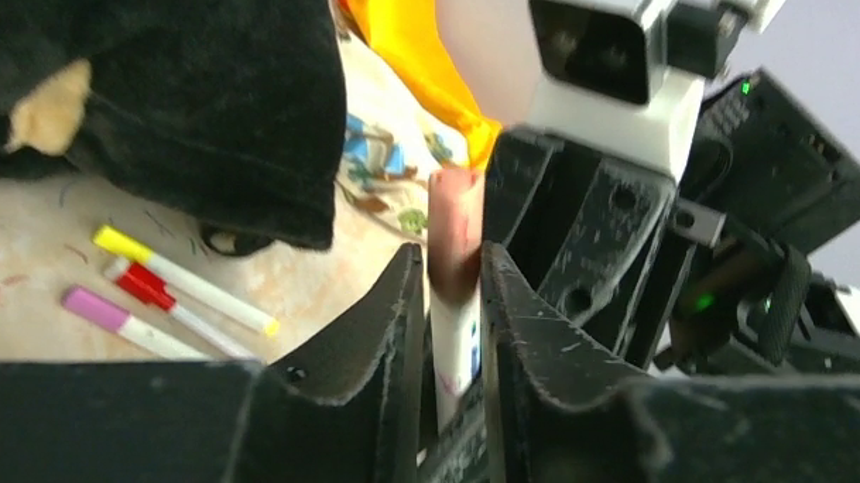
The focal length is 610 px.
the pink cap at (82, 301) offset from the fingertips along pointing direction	3 inches
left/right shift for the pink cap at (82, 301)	7 inches left
